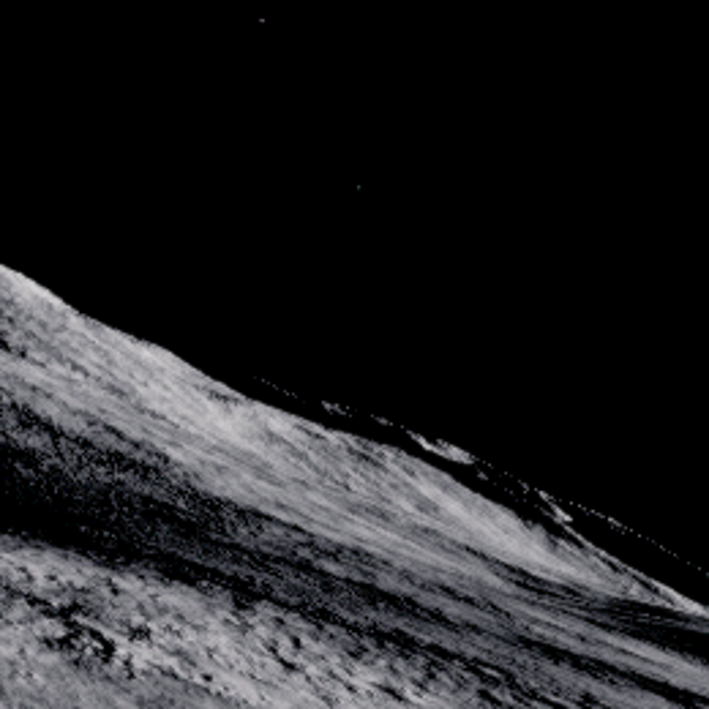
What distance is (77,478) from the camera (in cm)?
7115

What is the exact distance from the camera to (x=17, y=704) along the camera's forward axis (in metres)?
10.2

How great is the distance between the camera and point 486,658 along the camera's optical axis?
124ft

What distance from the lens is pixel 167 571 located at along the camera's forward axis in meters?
39.5

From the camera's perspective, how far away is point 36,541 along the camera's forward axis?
40.5 m

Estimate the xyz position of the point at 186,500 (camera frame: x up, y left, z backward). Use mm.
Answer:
(-13761, 15346, -77537)

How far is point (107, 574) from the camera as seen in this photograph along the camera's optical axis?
107ft

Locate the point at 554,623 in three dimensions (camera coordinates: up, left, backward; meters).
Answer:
(-22.49, -16.42, -69.96)

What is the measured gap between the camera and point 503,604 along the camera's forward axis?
72041 millimetres

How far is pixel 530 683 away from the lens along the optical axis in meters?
33.3

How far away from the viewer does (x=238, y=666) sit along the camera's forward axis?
62.8 ft

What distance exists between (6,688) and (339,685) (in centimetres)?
1183

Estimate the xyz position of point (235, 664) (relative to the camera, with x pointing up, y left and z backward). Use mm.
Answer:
(-7370, 2793, -19396)
